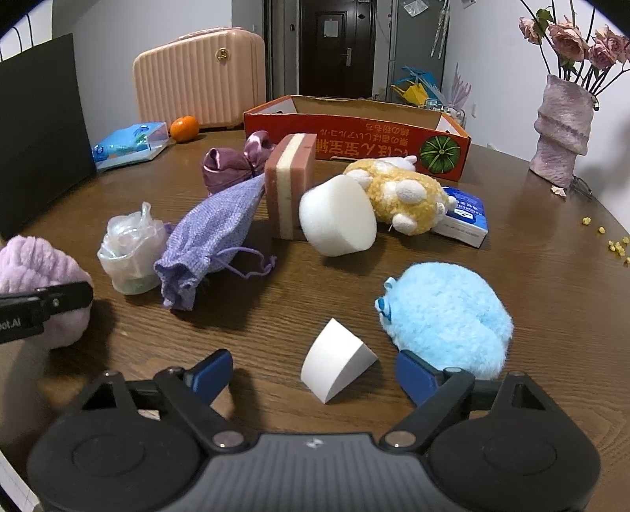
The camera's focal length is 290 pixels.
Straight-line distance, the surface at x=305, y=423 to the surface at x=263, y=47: 736 mm.
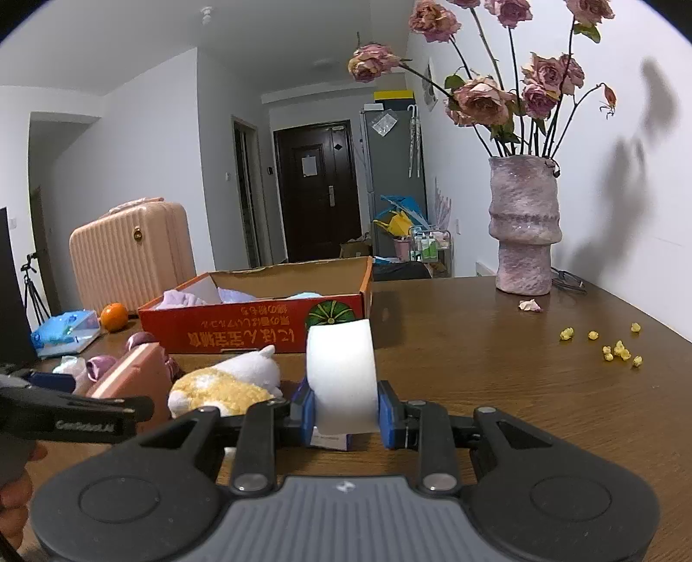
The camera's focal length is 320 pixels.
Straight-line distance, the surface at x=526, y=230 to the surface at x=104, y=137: 3930 mm.
